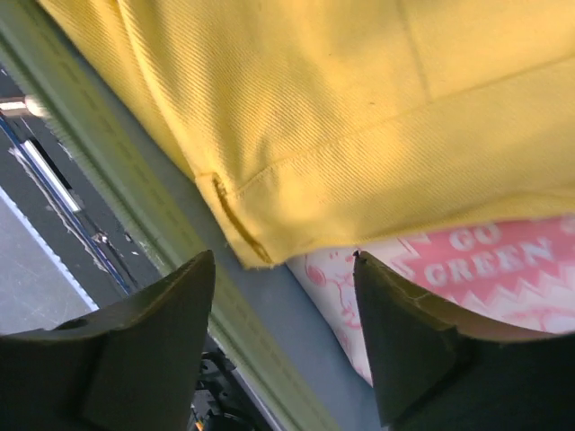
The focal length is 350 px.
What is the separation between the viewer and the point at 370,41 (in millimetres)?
127

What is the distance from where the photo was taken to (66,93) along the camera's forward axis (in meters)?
0.13

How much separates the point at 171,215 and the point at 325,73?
86 mm

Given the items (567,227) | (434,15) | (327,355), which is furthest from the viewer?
(327,355)

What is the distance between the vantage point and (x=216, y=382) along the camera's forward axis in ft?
1.21

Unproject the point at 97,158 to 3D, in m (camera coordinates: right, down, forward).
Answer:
(-0.071, -0.022, 0.131)

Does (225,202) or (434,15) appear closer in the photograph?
(434,15)

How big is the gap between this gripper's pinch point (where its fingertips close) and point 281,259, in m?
0.01

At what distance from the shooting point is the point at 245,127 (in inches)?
5.58

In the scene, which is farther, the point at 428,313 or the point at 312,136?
the point at 312,136

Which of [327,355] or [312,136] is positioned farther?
[327,355]

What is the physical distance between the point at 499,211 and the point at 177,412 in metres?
0.13

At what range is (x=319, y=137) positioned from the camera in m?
0.14

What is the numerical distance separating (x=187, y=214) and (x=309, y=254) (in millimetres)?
70

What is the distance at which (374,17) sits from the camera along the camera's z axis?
0.12 m

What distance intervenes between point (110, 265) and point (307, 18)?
0.976ft

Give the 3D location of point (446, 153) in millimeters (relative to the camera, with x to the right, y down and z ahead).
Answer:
(59, -24, 129)

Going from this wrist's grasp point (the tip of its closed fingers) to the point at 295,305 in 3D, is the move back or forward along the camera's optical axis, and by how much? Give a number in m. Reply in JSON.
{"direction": "forward", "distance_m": 0.049}

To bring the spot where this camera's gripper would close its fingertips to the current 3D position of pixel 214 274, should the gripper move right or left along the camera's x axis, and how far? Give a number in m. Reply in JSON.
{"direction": "left", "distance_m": 0.027}

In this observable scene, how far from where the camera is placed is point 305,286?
0.673 ft

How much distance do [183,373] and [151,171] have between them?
0.275ft

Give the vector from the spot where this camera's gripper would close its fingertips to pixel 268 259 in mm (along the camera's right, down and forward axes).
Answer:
(-7, 3, 12)

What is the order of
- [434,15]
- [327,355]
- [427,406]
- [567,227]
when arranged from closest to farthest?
[427,406], [434,15], [567,227], [327,355]

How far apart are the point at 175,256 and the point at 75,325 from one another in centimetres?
7.1

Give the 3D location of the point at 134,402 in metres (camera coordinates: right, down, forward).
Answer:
(-0.031, 0.037, 0.070)

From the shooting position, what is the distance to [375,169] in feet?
0.46

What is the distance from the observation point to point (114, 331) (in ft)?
0.22
